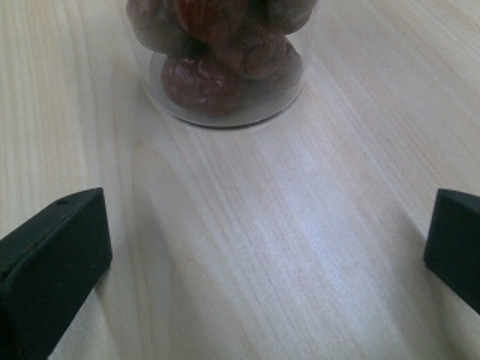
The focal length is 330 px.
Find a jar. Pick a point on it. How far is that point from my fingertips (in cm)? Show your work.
Where the fingertips would meet: at (263, 204), depth ≈ 11.2 cm
Jar: at (221, 50), depth ≈ 9.3 cm
Ahead = object depth − fingertip depth = 9.3 − 11.2 = -1.9 cm
Right of the fingertips ≈ -1.4 cm
Down from the fingertips ≈ -4.6 cm
Straight-line distance = √(ahead² + right² + down²) = √((-1.9)² + (-1.4)² + (-4.6)²) = 5.2 cm
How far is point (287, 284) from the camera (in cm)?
9.3
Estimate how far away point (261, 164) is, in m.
0.11
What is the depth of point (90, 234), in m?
0.08
